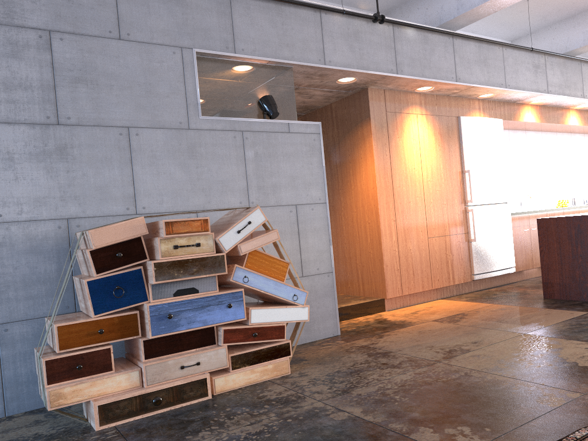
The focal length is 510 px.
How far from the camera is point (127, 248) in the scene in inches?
131

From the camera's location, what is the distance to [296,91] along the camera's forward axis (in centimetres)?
600

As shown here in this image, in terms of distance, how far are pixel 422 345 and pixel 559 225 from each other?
263 centimetres

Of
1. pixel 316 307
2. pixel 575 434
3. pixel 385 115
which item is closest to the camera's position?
pixel 575 434

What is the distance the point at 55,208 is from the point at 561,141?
878 centimetres

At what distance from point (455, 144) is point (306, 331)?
3.59 metres

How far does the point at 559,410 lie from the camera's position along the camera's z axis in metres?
2.73

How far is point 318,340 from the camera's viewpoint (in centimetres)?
493

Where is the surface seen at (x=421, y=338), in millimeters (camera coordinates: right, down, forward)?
(964, 976, 4642)

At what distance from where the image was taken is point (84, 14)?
3.89m

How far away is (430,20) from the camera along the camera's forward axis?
646 centimetres

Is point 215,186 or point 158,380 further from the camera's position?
point 215,186

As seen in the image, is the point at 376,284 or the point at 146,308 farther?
the point at 376,284

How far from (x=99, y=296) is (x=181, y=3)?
261cm

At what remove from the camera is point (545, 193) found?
9515 millimetres

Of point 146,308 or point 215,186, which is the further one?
point 215,186

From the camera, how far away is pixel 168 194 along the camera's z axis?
419 centimetres

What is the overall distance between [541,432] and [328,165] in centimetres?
488

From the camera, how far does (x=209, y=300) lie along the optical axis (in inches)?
141

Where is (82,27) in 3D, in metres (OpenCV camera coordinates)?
(-1.78, -1.55, 3.88)

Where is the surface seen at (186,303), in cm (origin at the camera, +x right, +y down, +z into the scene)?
(-88, 49, 348)

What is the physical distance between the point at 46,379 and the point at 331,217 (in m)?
4.43

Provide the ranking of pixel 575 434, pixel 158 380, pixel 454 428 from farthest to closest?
pixel 158 380, pixel 454 428, pixel 575 434
